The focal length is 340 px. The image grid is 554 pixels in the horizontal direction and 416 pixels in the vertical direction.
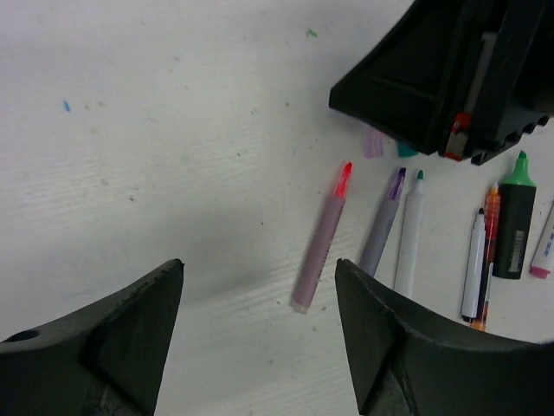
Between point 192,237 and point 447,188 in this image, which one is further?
point 447,188

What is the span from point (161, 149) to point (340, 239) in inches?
5.19

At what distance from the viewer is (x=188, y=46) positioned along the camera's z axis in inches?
8.20

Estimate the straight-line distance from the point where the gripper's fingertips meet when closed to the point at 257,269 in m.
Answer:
0.076

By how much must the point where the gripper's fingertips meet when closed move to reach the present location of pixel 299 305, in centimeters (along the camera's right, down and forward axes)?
(2.0, 4.0, 8.2)

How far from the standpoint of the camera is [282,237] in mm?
226

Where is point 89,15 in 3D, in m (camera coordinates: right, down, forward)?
(-0.113, -0.114, 0.195)

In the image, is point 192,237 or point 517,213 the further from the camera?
point 517,213

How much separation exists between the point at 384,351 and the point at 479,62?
109 mm

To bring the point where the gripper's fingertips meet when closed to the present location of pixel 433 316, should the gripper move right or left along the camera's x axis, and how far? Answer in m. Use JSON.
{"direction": "right", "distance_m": 0.049}

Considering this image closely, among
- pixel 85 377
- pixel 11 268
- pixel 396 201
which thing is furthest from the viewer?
pixel 396 201

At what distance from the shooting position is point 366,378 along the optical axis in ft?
0.339

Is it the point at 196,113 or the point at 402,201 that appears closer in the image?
the point at 196,113

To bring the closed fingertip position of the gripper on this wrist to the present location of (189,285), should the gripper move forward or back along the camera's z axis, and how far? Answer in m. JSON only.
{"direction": "forward", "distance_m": 0.064}

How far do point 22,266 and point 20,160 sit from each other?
6.0 cm

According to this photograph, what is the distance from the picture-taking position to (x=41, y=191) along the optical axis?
0.629 feet

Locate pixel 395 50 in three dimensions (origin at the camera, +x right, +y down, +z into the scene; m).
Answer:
(0.055, -0.077, 0.162)

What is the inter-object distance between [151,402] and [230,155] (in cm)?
14.5

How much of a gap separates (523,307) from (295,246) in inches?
8.04

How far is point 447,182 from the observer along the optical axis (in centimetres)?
25.6

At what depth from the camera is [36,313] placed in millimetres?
193

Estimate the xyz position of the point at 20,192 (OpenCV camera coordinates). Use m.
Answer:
(-0.149, -0.010, 0.189)

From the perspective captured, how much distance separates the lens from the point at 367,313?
103mm

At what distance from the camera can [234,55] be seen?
21.5 cm

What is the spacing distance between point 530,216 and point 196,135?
25.6 cm

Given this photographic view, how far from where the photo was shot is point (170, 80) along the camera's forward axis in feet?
0.678

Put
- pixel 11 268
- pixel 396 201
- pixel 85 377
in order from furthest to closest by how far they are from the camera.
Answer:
pixel 396 201, pixel 11 268, pixel 85 377
